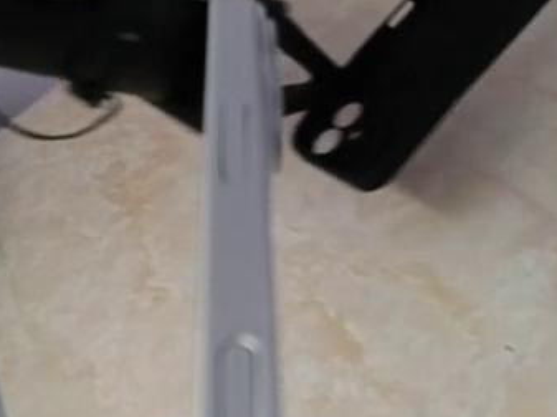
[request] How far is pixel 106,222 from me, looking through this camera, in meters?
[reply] Maybe 0.568 m.
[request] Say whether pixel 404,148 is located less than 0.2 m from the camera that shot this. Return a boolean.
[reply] False
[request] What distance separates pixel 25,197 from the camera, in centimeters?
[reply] Around 63.9 cm.
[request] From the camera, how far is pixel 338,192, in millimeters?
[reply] Maybe 481 mm.
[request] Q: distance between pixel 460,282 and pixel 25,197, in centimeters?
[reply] It comes to 37.3 cm.
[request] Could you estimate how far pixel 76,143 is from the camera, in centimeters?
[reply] I'd estimate 65.8 cm.
